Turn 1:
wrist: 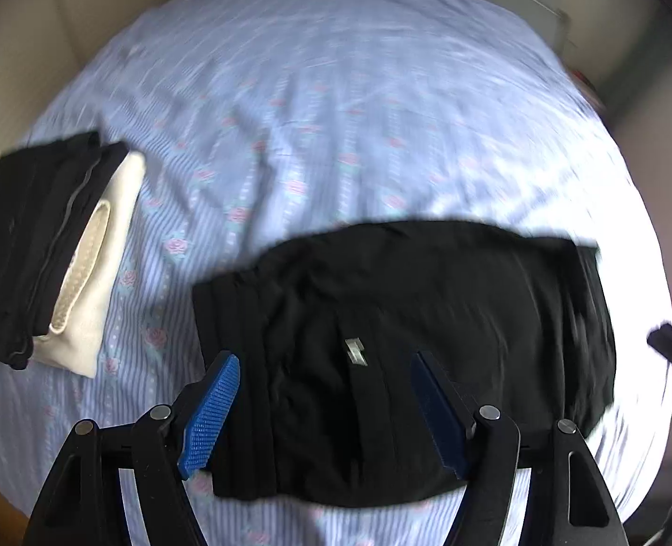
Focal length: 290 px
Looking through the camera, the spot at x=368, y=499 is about 169 mm away.
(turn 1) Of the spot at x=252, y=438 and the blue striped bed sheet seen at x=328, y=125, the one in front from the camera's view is the spot at x=252, y=438.
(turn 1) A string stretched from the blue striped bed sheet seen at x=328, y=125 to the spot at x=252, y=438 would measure 329 mm.
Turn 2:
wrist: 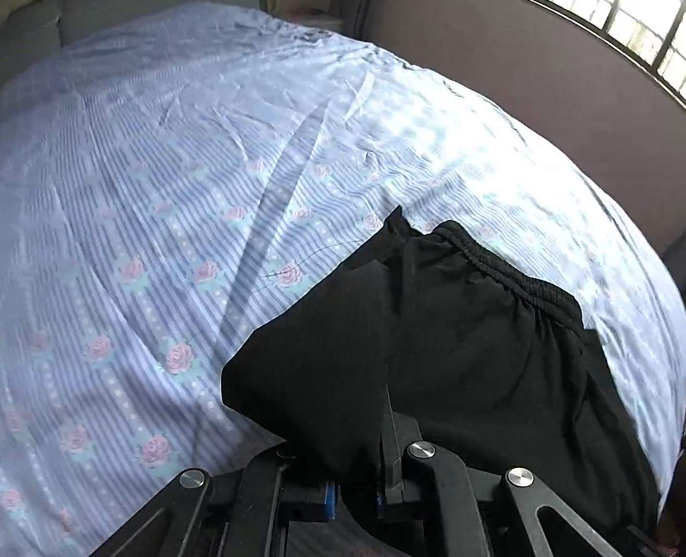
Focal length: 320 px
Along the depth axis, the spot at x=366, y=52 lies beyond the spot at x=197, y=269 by 480 mm.
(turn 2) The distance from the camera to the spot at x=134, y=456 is 148 mm.
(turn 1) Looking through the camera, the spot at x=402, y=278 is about 243 mm away.
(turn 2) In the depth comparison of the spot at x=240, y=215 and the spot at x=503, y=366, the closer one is the spot at x=503, y=366.
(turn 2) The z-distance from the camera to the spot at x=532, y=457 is 161 mm.
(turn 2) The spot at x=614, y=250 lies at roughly 393 mm from the camera.
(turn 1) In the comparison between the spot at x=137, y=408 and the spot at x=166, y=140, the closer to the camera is the spot at x=137, y=408.
